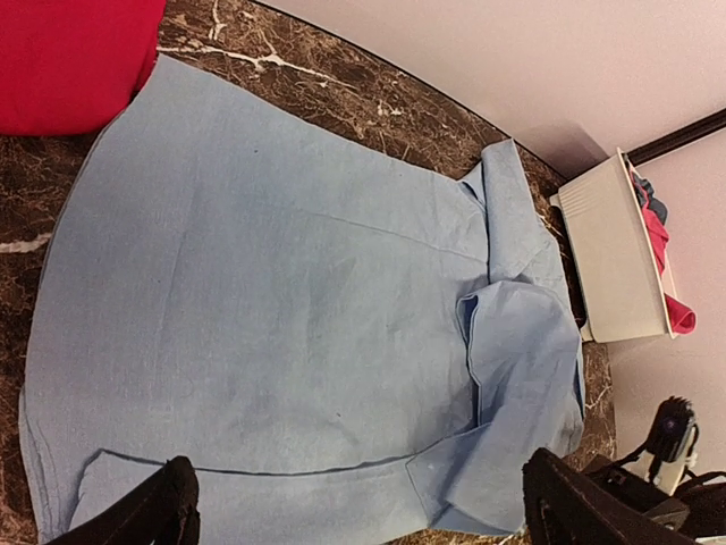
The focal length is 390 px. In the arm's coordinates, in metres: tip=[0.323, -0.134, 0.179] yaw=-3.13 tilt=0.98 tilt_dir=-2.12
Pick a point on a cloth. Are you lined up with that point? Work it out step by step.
Cloth: at (280, 305)
Spot straight below the gripper: (201, 439)
Error right in the picture ≈ 0.053 m
Error up in the picture ≈ 0.093 m
Picture right, in the arm's axes = (cos(yaw), sin(yaw)) = (cos(-3.13), sin(-3.13)) = (-1.000, -0.012)
Picture up, in the arm's axes = (-sin(yaw), cos(yaw)) = (0.012, -1.000)
Move = error right * picture right + error up * picture up = 0.053 * (-1.000, -0.012) + 0.093 * (0.012, -1.000) = (-0.052, -0.094) m
Goal = tip + move = (0.323, -0.134) + (-0.052, -0.094) = (0.271, -0.228) m
Distance to move = sqrt((-0.052)^2 + (-0.094)^2) = 0.107 m
Lined up (within 0.02 m)? 0.107 >= 0.02, so no
